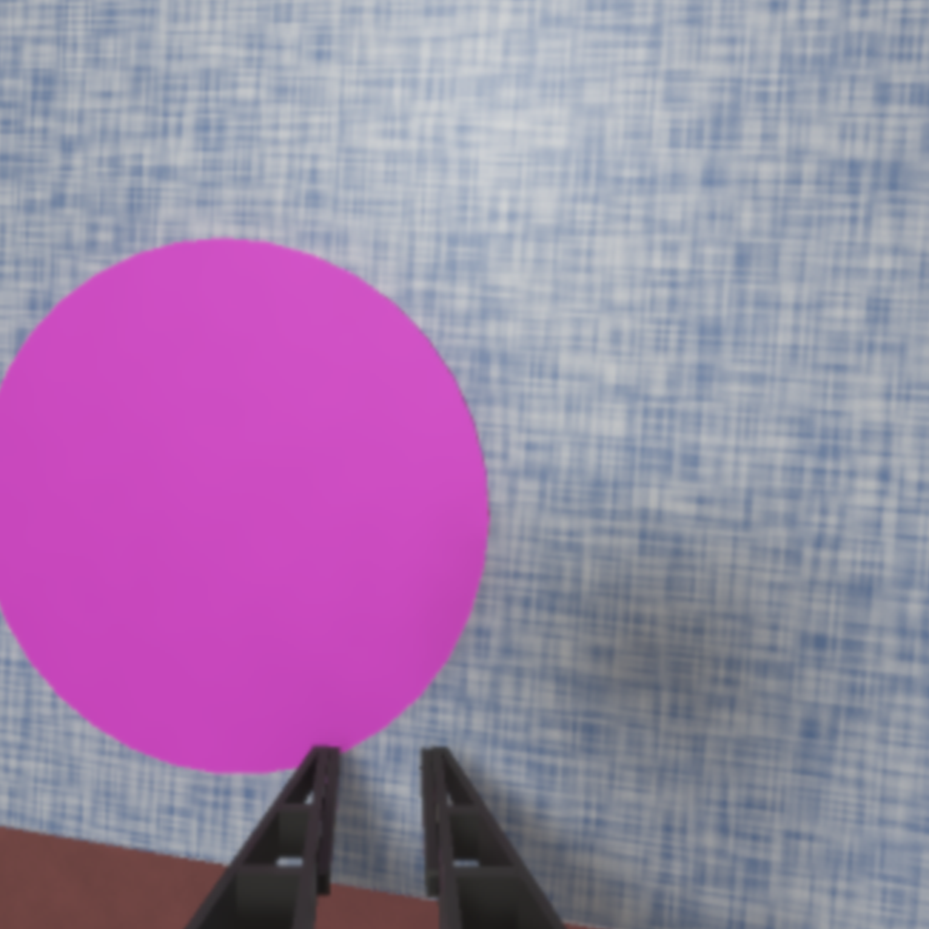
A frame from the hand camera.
Input: Am I, at my fingertips, closer than 0.1 m to the coaster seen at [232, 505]?
A: No
B: Yes
Output: B
